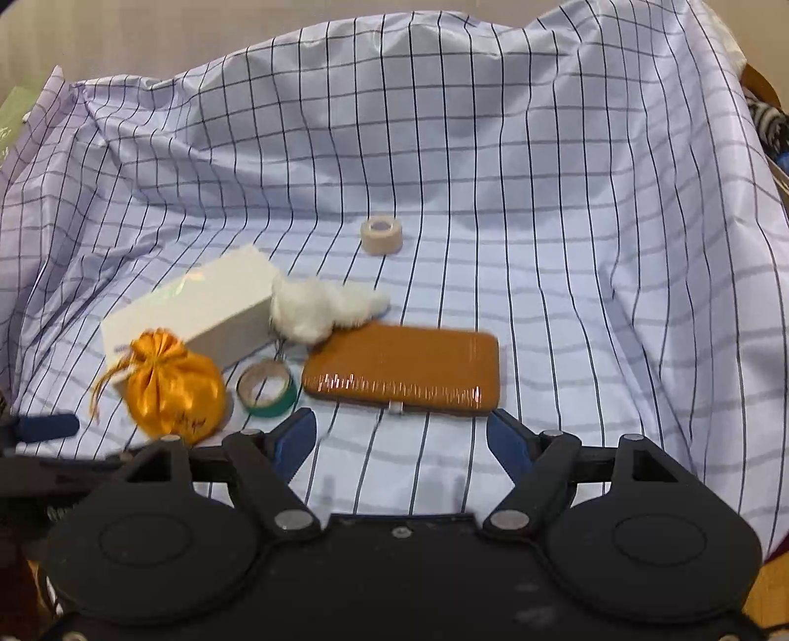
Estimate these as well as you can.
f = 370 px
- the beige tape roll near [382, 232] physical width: 4.6 centimetres
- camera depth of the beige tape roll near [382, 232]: 40.5 centimetres
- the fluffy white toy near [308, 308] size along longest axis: 8.8 centimetres
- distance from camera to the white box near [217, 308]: 27.8 centimetres
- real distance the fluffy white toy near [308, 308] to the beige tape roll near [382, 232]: 16.5 centimetres
